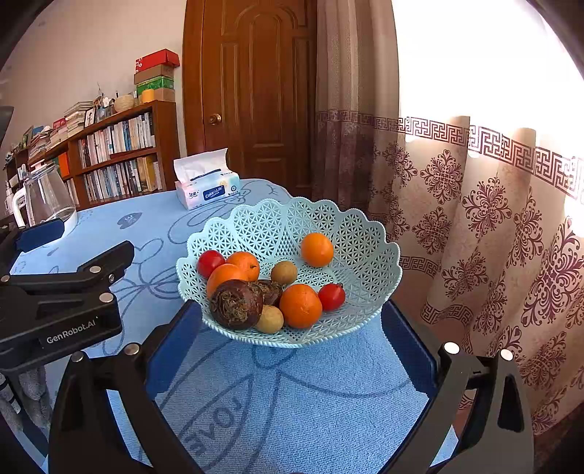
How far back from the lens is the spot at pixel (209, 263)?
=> Its depth is about 210 mm.
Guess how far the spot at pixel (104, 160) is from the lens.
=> Close to 1021 mm.
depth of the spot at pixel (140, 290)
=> Approximately 230 mm.
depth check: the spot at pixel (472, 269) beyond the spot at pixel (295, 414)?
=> yes
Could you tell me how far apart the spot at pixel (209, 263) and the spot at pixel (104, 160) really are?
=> Just about 1486 mm.
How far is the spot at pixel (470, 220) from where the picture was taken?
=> Its depth is about 319 mm.
